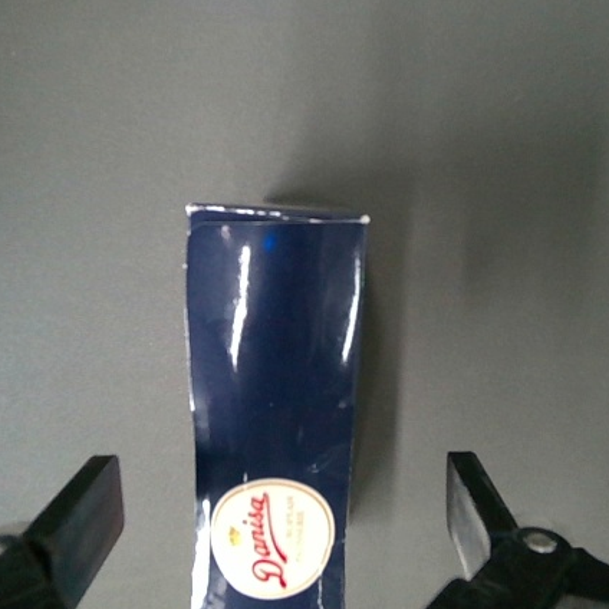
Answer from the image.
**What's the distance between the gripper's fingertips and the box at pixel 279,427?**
The gap is 33mm.

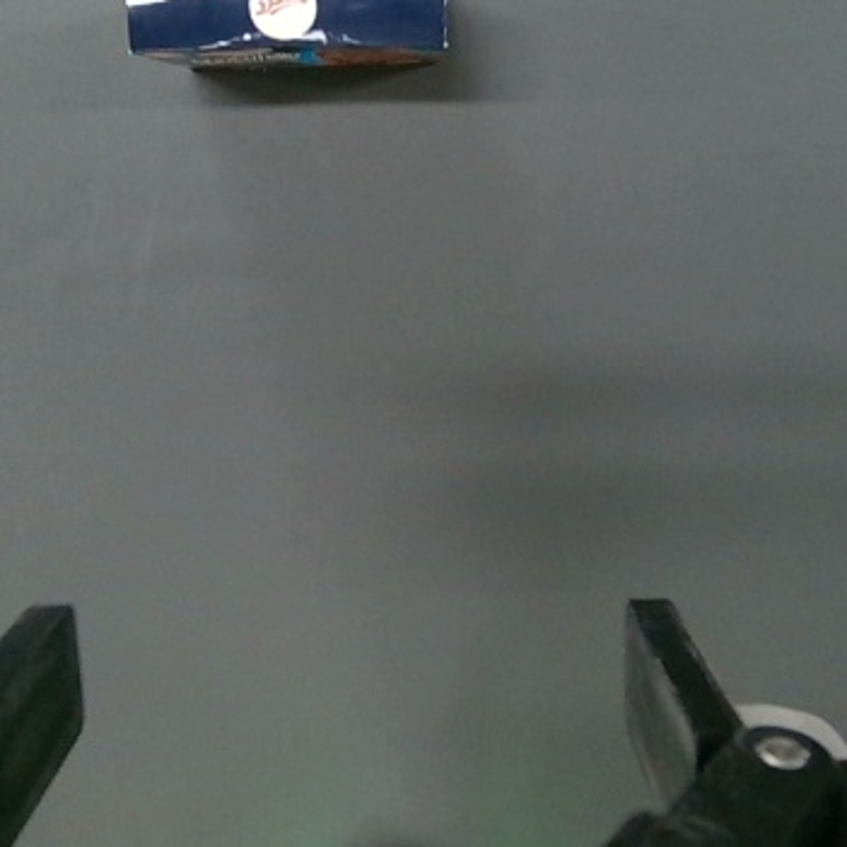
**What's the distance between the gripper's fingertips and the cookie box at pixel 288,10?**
The gap is 342mm.

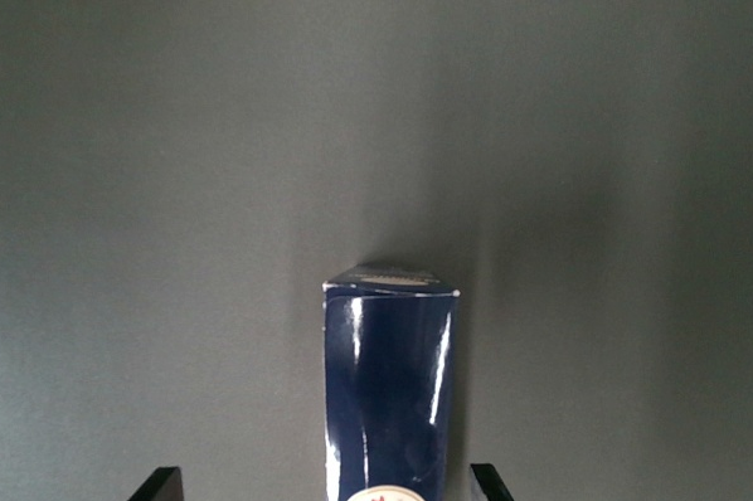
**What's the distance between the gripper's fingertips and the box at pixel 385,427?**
The gap is 29mm.

